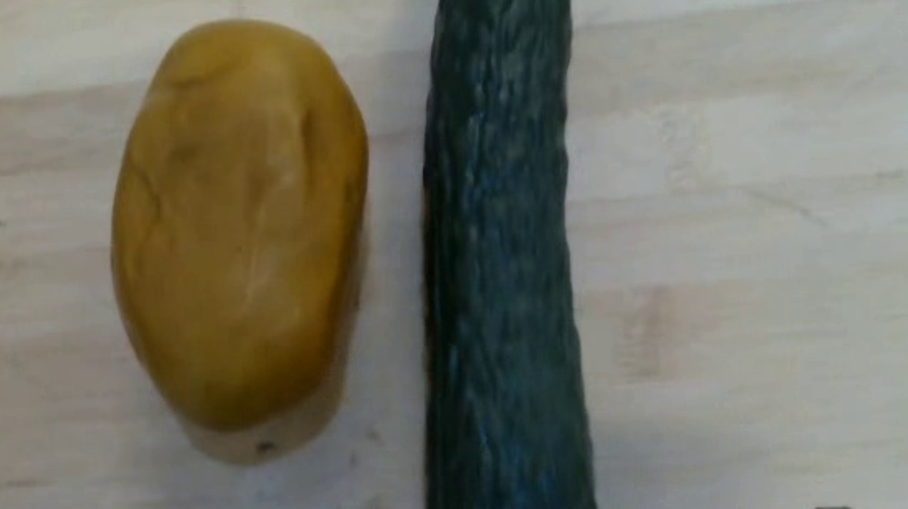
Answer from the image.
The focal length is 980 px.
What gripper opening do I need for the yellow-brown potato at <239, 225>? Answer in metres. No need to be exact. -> 0.05 m
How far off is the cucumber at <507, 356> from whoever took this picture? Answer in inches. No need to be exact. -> 8 in
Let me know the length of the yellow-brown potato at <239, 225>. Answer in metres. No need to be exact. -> 0.09 m
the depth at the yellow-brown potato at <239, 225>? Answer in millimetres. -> 204 mm
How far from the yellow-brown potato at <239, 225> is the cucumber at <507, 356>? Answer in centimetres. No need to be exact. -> 6 cm
